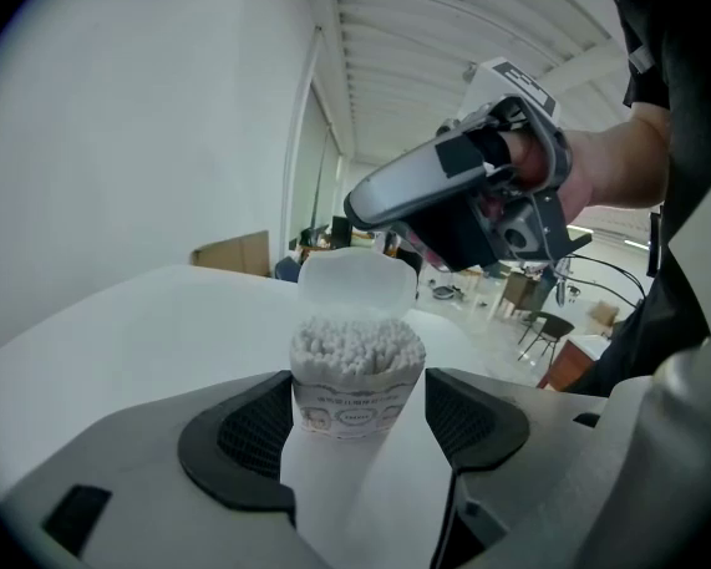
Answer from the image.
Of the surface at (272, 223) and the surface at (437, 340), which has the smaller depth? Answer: surface at (437, 340)
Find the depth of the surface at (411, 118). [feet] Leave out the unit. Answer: 7.9
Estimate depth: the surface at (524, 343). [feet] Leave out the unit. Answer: 7.2
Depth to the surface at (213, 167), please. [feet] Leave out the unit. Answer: 1.8
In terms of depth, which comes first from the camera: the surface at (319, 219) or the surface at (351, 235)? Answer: surface at (319, 219)
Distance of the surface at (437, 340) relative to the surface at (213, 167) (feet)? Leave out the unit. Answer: 3.0
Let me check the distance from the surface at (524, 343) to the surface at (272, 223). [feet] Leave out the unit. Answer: 11.6
